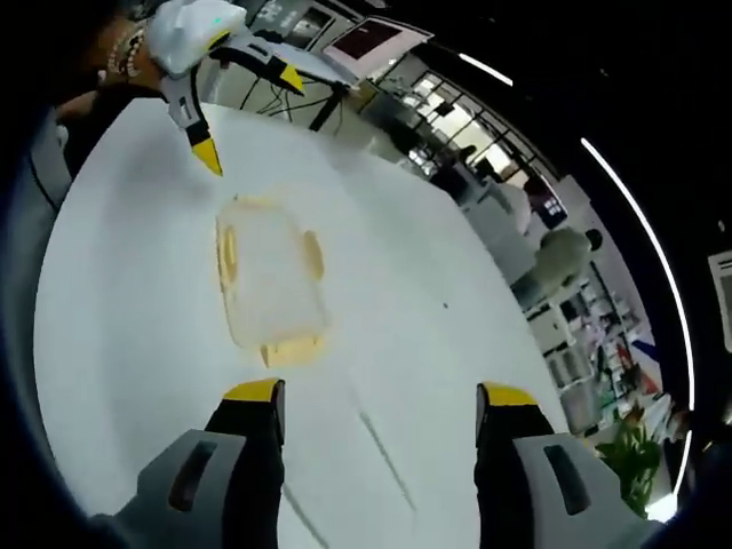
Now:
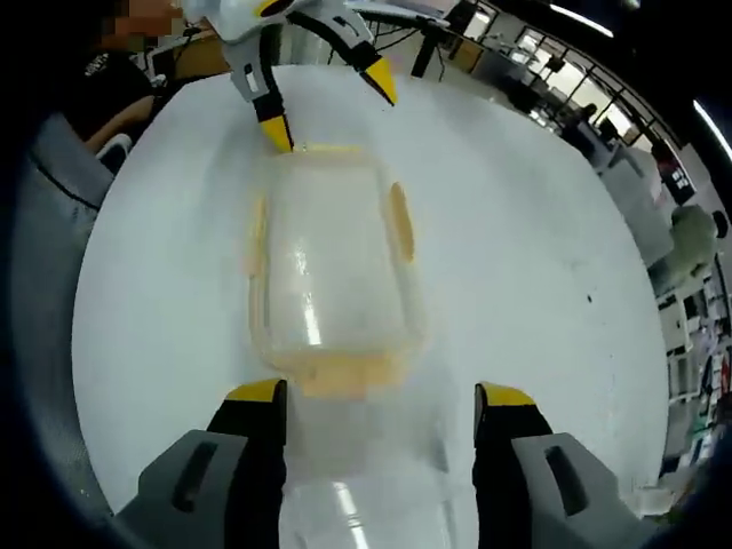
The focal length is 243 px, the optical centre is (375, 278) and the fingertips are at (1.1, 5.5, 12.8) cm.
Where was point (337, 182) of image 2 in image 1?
[266, 225]
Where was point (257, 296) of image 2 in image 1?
[231, 301]
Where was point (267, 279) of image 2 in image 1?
[235, 289]
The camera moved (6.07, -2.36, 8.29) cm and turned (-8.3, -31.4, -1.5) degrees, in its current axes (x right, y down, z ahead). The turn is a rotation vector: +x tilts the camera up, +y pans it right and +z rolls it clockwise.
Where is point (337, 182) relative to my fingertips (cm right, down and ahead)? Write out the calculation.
Same point in image 1: (266, 225)
Lens distortion: too large to triangulate
Depth by eye: about 19.7 cm
Right of the camera: about -3.2 cm
Down from the camera: about -8.3 cm
From the fingertips = (right, down, depth) - fingertips = (-3.2, -8.3, 19.7) - (1.1, 5.5, 12.8) = (-4.3, -13.8, 6.9) cm
If I closed now, would that point be between the fingertips? no
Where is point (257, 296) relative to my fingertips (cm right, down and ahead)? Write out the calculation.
Same point in image 1: (231, 301)
Lens distortion: too large to triangulate
Depth by eye: about 14.4 cm
Right of the camera: about -7.6 cm
Down from the camera: about 1.2 cm
From the fingertips = (right, down, depth) - fingertips = (-7.6, 1.2, 14.4) - (1.1, 5.5, 12.8) = (-8.7, -4.3, 1.6) cm
If I closed now, would that point be between the fingertips? no
